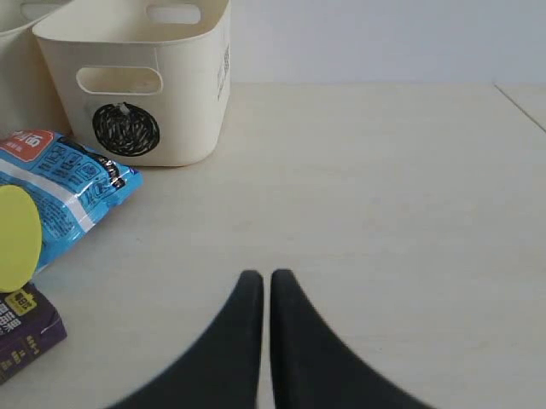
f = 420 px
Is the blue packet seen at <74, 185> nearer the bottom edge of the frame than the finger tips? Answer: No.
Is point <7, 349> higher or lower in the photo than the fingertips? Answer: Lower.
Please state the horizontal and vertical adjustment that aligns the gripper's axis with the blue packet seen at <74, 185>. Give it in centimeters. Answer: 16.5 cm left, 5.4 cm down.
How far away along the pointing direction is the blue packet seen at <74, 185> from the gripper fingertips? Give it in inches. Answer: 9.4 in.
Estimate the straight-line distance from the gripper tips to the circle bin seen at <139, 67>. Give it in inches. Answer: 12.8 in.
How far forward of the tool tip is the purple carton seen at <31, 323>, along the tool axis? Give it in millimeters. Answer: 130 mm.
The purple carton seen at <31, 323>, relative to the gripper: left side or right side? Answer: Left.
